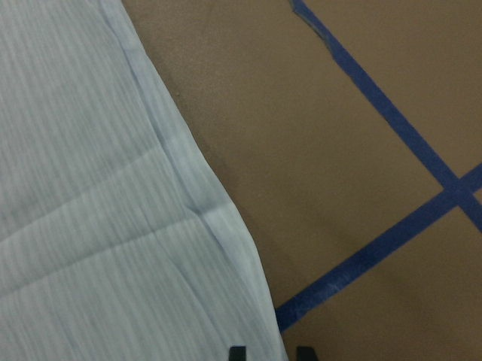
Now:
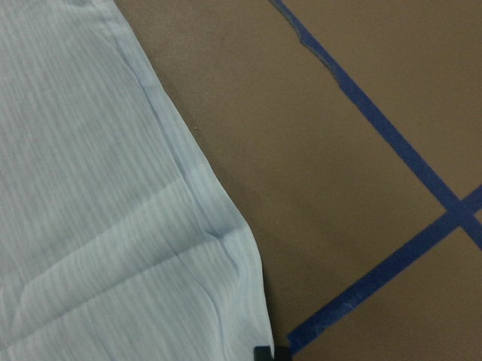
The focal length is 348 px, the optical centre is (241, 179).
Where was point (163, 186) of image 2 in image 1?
[140, 154]
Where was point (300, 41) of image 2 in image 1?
[293, 10]
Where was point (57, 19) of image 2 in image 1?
out of view
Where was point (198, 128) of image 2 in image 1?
[180, 95]
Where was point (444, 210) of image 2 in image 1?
[441, 188]
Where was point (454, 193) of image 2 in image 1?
[452, 171]
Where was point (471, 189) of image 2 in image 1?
[470, 167]
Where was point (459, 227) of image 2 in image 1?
[457, 207]
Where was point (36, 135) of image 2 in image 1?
[7, 97]
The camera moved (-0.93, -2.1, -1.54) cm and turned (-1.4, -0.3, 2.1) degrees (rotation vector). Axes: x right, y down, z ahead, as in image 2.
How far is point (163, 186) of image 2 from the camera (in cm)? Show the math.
Match in image 1: (140, 154)
Lens distortion: small
Without the rotation = (140, 154) rotated by (1.4, 0.3, -2.1) degrees = (141, 149)
Parallax in y = 149 - 186 = -37 px
Pixels from centre = 149 - 179 = -30 px
Depth = (focal length * move down - pixels from centre * move ahead) / parallax = (348 * (-2.1) - (-30) * (-1.54)) / (-37) = (-730.8 - 46.2) / (-37) = -777 / (-37) = 21.0 cm
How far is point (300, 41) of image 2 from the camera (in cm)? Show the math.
Match in image 1: (293, 10)
Lens distortion: small
Without the rotation = (293, 10) rotated by (1.4, 0.3, -2.1) degrees = (289, -3)
Parallax in y = -3 - 41 = -44 px
Pixels from centre = -3 - 179 = -182 px
Depth = (focal length * move down - pixels from centre * move ahead) / parallax = (348 * (-2.1) - (-182) * (-1.54)) / (-44) = (-730.8 - 280.28) / (-44) = -1011.08 / (-44) = 23.0 cm
